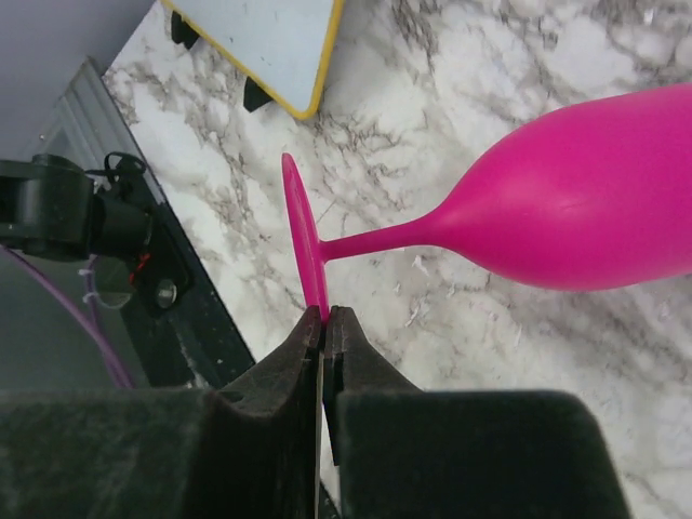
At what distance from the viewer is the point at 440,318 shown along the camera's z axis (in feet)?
1.04

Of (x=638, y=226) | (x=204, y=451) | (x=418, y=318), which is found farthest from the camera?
(x=418, y=318)

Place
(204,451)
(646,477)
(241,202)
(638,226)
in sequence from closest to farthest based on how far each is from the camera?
(204,451) → (638,226) → (646,477) → (241,202)

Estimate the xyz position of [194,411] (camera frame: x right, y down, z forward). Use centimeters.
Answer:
(-1.2, 1.2, 3.3)

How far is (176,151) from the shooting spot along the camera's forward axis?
47.7cm

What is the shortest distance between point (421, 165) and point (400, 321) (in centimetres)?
12.4

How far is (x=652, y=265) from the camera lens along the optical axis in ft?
0.51

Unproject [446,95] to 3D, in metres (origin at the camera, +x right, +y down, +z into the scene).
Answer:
(0.078, -0.132, 0.336)

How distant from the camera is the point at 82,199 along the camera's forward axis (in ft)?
1.25

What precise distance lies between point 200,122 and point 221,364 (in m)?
0.26

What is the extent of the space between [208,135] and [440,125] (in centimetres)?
25.6

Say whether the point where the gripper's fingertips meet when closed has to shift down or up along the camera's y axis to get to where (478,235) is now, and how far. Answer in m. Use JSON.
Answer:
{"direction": "up", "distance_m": 0.028}

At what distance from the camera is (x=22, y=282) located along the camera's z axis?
550 mm

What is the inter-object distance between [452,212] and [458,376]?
183mm

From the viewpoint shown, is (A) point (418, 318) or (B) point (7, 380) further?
(B) point (7, 380)

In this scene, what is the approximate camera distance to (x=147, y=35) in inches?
20.95

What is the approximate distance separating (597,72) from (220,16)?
0.33 meters

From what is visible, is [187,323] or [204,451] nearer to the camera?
[204,451]

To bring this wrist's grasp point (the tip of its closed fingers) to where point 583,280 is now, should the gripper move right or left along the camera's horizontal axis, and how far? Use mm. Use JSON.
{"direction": "right", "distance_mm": 96}

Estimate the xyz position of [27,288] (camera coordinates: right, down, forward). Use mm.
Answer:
(-417, 35, 548)

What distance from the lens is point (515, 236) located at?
0.15 metres

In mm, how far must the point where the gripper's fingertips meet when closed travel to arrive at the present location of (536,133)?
102

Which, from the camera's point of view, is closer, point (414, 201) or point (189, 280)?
point (414, 201)

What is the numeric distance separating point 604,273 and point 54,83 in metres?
0.70

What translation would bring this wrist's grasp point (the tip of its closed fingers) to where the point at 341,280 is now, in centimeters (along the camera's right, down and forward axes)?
(0.1, -0.2, 21.2)

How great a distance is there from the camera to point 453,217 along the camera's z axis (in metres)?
0.16

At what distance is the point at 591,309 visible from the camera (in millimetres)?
273
